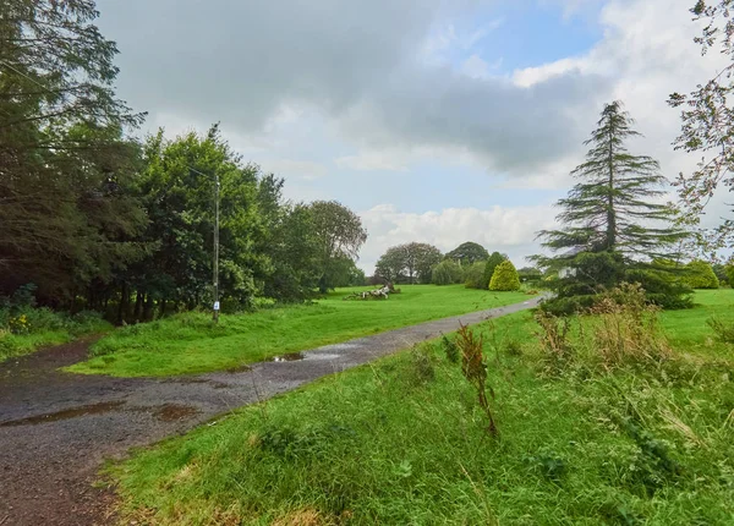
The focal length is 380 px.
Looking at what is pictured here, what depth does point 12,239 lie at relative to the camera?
10688 mm

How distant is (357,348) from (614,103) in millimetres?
13963

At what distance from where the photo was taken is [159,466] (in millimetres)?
3426

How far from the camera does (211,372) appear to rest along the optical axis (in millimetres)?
7566

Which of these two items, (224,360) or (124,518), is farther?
(224,360)

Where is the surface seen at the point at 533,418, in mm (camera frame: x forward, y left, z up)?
(3500, -1533, -1432)

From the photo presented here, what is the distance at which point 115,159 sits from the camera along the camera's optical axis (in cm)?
1136

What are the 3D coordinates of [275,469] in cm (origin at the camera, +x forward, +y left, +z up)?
(298, 71, -161)

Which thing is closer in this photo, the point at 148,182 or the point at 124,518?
the point at 124,518

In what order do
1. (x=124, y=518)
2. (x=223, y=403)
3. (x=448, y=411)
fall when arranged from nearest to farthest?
1. (x=124, y=518)
2. (x=448, y=411)
3. (x=223, y=403)

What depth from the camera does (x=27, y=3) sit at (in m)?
9.12

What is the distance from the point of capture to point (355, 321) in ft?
52.1

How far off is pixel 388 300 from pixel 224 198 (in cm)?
2055

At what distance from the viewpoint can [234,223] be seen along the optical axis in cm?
1645

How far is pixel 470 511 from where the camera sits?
222 cm

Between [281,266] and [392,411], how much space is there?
19934mm

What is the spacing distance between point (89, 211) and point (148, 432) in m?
11.7

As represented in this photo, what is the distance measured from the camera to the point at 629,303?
5.67 m

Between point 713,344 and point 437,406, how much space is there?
532 centimetres

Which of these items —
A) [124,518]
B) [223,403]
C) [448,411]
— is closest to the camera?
[124,518]

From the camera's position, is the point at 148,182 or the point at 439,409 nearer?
the point at 439,409

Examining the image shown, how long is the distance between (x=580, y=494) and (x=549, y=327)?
3514mm

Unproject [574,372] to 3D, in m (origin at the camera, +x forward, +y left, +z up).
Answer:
(4.41, -2.40, -1.27)
